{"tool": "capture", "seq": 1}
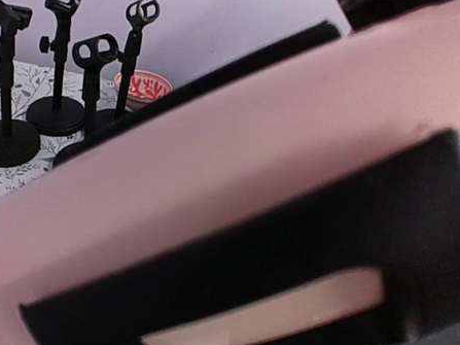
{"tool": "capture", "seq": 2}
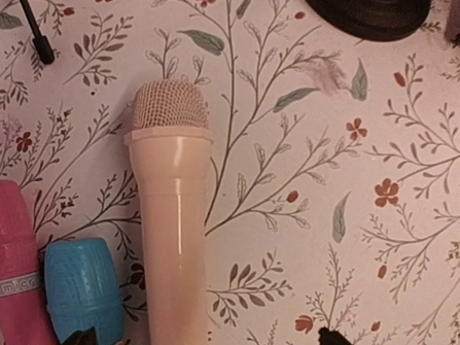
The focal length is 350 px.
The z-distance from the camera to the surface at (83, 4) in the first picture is 0.662 meters.
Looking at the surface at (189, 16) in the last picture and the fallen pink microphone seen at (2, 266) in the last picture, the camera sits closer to the fallen pink microphone seen at (2, 266) in the last picture.
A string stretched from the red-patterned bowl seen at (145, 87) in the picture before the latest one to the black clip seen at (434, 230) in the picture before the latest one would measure 0.700 meters.
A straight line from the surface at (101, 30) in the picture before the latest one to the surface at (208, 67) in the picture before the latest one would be 0.258 meters long.
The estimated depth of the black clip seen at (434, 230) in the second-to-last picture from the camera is 0.043 meters.
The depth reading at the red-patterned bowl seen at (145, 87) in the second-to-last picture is 0.689 meters.
